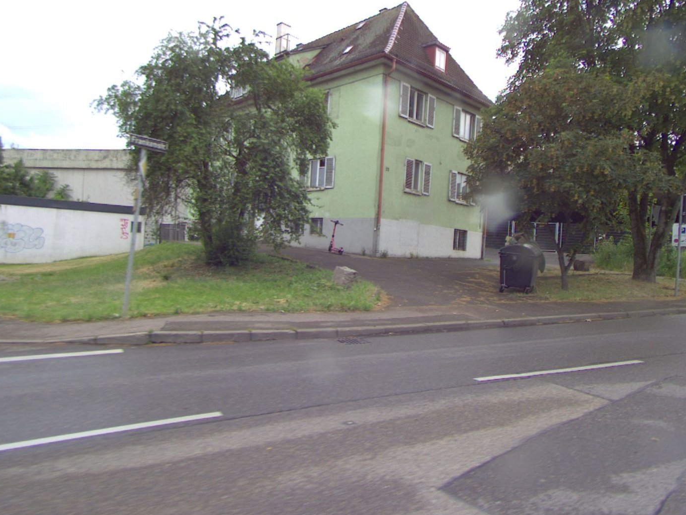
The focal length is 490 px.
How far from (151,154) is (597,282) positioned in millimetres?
14837

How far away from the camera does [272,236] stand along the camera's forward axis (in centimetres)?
1345

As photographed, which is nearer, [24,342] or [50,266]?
[24,342]

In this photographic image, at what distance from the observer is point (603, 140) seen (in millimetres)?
11945

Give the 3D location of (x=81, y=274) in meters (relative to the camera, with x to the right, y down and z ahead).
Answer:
(-8.53, 0.53, 15.78)

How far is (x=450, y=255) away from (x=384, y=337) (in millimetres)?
15034

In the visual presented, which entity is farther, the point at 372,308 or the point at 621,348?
the point at 372,308

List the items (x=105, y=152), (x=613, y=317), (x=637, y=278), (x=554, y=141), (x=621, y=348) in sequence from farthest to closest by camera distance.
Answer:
1. (x=105, y=152)
2. (x=637, y=278)
3. (x=554, y=141)
4. (x=613, y=317)
5. (x=621, y=348)

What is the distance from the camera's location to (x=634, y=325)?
412 inches

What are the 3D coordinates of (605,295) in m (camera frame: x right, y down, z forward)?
(7.79, 1.09, 14.70)

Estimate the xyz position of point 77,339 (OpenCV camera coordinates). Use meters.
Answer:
(-4.02, 1.18, 7.33)

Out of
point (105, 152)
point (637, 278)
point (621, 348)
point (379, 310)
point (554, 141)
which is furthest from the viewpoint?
point (105, 152)

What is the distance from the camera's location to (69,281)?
13359mm

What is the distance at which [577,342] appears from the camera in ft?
27.5

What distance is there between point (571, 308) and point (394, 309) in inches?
182

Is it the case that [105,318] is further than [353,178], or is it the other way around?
[353,178]

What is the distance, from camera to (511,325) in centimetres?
1005

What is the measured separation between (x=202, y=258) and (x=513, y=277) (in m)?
9.86

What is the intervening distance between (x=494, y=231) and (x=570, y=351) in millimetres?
45379

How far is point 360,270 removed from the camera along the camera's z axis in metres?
15.4

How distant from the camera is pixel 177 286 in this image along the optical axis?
11.9 m

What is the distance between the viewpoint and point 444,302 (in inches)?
465

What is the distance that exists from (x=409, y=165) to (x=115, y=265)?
1225cm
